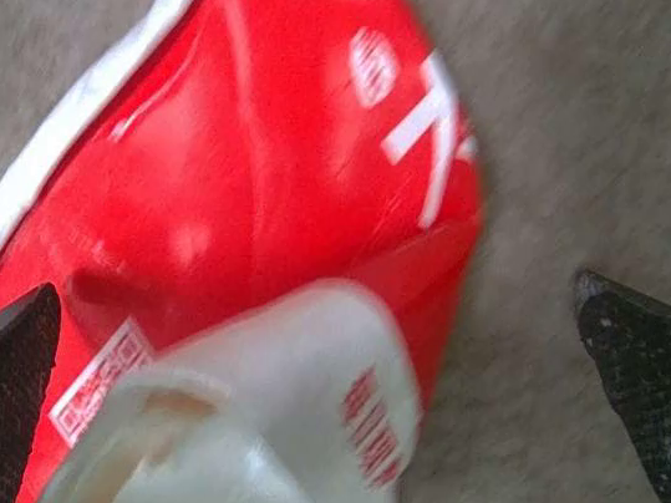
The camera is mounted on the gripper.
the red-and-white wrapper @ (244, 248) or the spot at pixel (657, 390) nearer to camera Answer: the spot at pixel (657, 390)
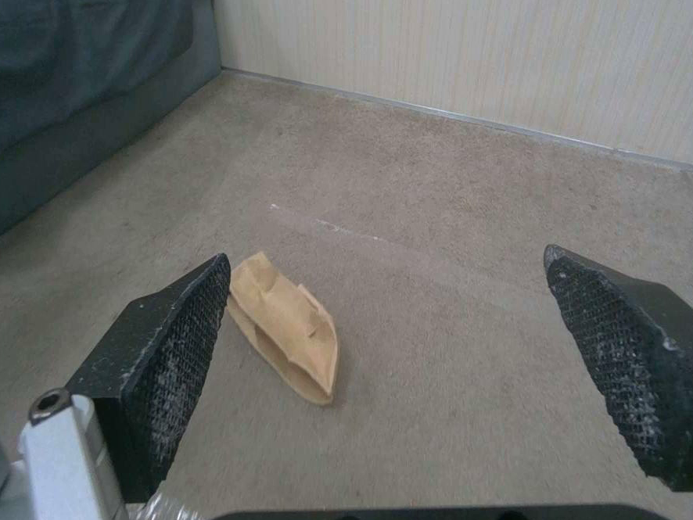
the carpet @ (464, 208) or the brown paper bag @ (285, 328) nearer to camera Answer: the brown paper bag
